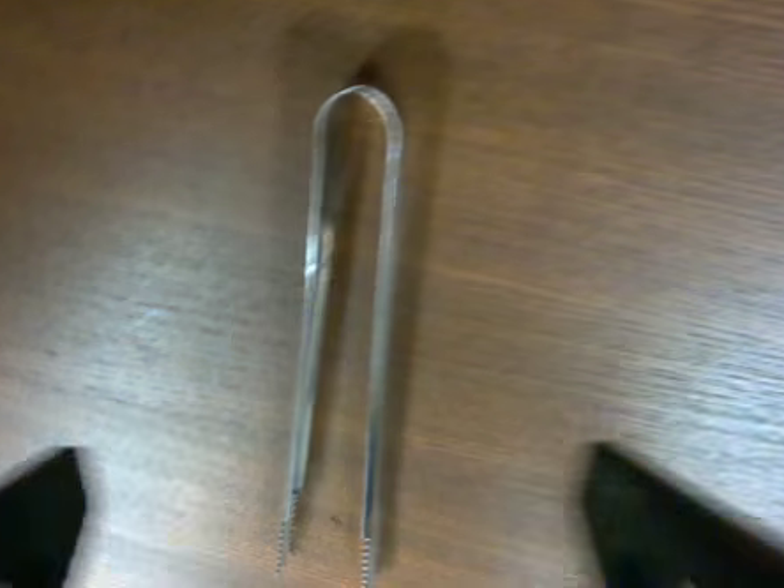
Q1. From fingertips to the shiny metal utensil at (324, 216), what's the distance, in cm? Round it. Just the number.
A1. 10

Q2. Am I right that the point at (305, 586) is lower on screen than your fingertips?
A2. yes

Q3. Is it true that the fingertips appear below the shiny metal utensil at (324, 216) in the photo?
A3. yes

